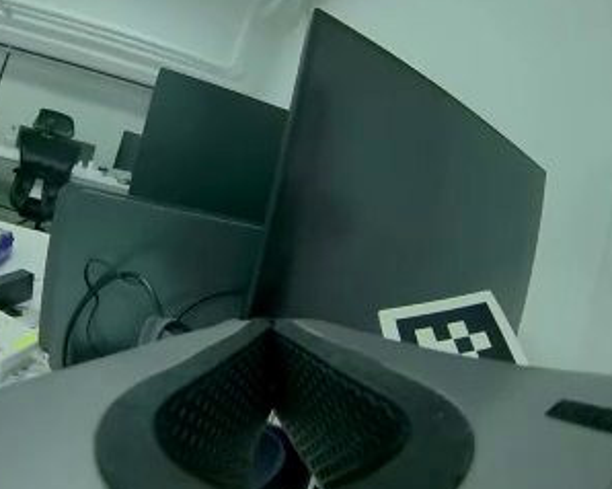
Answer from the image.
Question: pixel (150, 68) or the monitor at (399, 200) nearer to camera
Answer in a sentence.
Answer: Looking at pixel (150, 68) and the monitor at (399, 200), the camera sits closer to the monitor at (399, 200).

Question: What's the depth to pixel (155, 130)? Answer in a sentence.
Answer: The z-distance from the camera to pixel (155, 130) is 0.44 meters.

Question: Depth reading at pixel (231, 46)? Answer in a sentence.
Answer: The camera depth at pixel (231, 46) is 2.69 meters.

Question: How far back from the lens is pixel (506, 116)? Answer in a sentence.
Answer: Relative to the camera, pixel (506, 116) sits at a depth of 0.89 meters.

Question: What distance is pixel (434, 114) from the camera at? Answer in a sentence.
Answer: Relative to the camera, pixel (434, 114) sits at a depth of 0.31 meters.

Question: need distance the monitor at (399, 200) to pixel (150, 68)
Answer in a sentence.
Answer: The distance of the monitor at (399, 200) from pixel (150, 68) is about 3.23 meters.

